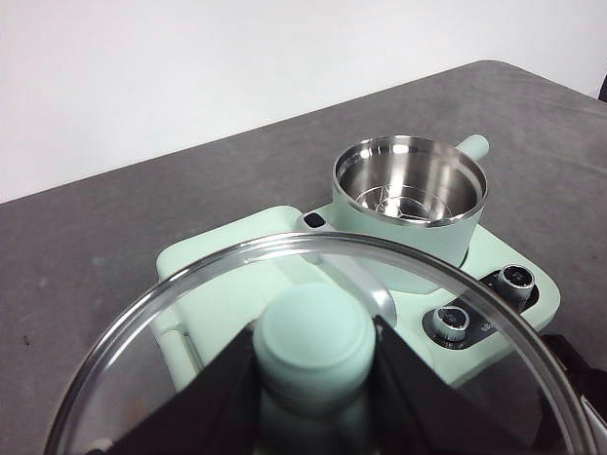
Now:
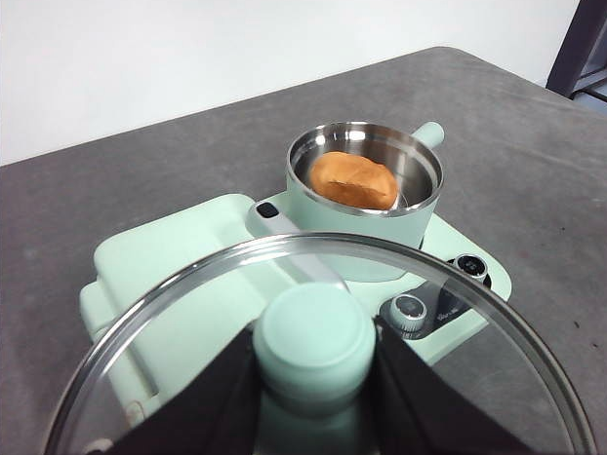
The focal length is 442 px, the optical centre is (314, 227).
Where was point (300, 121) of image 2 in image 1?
[345, 136]
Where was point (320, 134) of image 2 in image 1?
[364, 148]
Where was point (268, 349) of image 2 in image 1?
moved
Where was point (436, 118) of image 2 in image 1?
[482, 131]
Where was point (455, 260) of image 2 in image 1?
[501, 271]
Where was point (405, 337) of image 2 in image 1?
[447, 346]
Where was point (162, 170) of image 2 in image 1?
[215, 185]
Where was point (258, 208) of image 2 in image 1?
[305, 219]
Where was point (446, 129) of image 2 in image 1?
[492, 141]
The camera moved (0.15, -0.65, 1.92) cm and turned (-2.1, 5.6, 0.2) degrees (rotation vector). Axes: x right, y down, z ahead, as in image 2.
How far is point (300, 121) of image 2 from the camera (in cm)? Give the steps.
Same point in image 1: (345, 136)
Lens distortion: small
Corrected for the turn = (345, 136) rotated by (2.1, -5.6, -0.2) degrees = (301, 119)
Shift in y = 119 - 121 = -2 px, too small to triangulate
Estimated depth ≈ 76.6 cm
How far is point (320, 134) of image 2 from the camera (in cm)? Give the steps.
Same point in image 1: (364, 148)
Lens distortion: small
Corrected for the turn = (364, 148) rotated by (2.1, -5.6, -0.2) degrees = (320, 132)
Shift in y = 132 - 134 = -2 px, too small to triangulate
Estimated depth ≈ 48.8 cm
